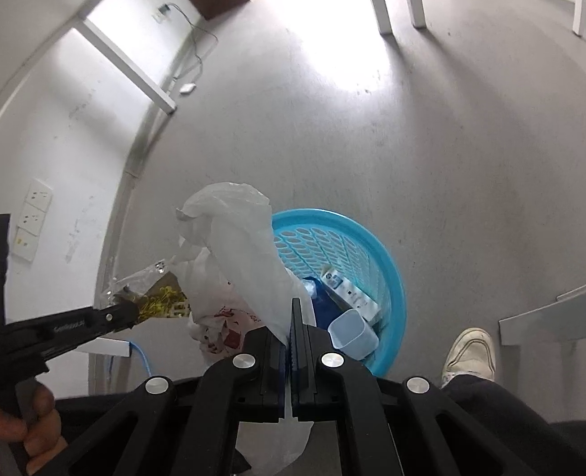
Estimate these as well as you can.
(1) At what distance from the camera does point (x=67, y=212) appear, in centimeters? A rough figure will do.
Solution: From where the picture was taken, point (x=67, y=212) is about 67 cm away.
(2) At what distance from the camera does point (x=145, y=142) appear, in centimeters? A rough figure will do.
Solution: From where the picture was taken, point (x=145, y=142) is about 104 cm away.
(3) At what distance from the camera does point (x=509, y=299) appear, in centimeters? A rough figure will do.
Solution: From where the picture was taken, point (x=509, y=299) is about 39 cm away.
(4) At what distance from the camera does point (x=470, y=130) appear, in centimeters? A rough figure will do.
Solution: From where the picture was taken, point (x=470, y=130) is about 53 cm away.
